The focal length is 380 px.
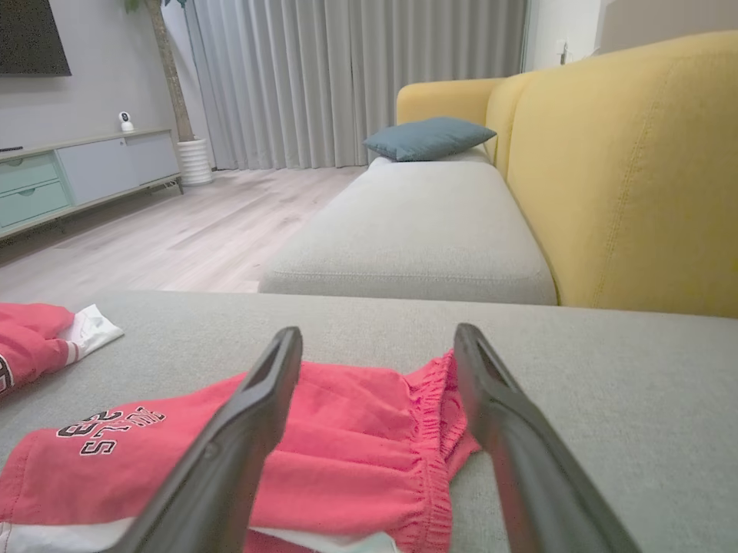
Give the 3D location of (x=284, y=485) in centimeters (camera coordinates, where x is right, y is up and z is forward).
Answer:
(-4.6, -11.4, 19.7)

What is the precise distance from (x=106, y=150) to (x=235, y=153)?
5.773 ft

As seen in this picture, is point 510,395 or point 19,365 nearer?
point 510,395

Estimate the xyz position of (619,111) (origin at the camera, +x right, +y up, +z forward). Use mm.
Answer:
(337, 222, 516)

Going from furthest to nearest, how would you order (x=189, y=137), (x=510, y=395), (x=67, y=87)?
(x=189, y=137) > (x=67, y=87) > (x=510, y=395)

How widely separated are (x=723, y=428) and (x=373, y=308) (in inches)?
13.80

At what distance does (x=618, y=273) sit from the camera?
54.3cm

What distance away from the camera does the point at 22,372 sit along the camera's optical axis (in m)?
0.356

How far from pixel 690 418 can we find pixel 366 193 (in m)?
0.950

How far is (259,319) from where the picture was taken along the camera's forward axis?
0.470 meters

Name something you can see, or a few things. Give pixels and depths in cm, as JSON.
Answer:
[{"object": "teal pillow", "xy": [426, 137], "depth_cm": 169.7}]

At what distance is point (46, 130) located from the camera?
2.361 m

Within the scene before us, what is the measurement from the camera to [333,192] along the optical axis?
2.847 m

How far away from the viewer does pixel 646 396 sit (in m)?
0.305

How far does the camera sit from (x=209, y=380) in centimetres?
36.1

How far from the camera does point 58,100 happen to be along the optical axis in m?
2.430

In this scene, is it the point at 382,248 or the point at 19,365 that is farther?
the point at 382,248

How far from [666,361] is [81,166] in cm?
284.0
